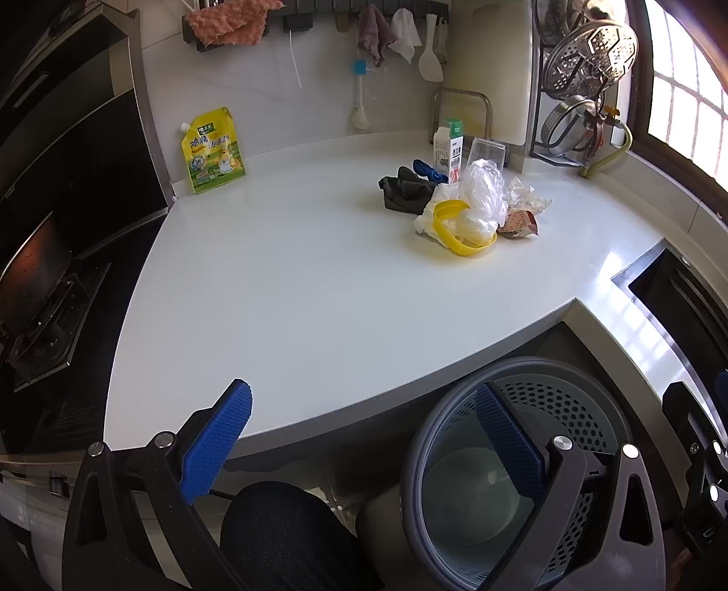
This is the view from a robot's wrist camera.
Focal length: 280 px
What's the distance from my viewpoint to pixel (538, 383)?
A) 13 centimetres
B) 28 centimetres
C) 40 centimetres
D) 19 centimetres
B
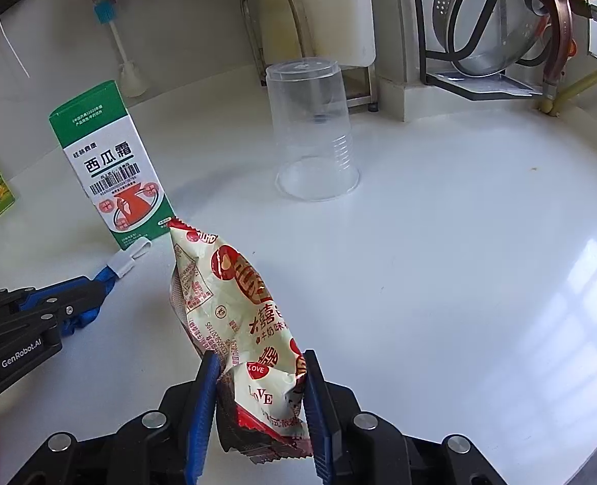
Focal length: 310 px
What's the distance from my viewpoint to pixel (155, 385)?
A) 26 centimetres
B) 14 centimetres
B
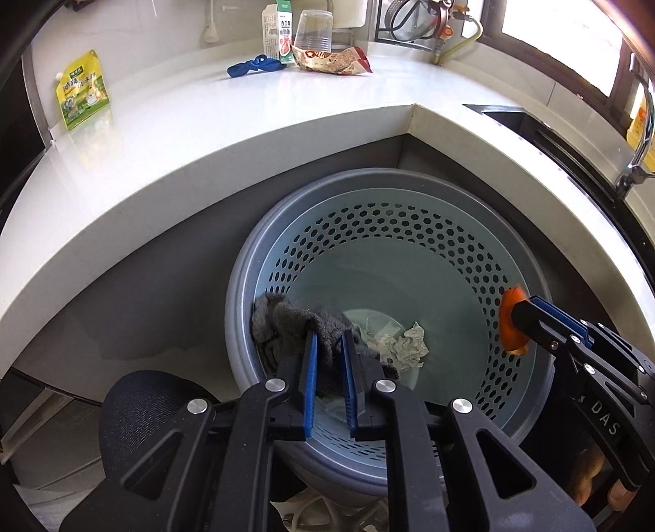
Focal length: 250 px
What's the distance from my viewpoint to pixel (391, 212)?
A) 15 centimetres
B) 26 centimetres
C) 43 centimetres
B
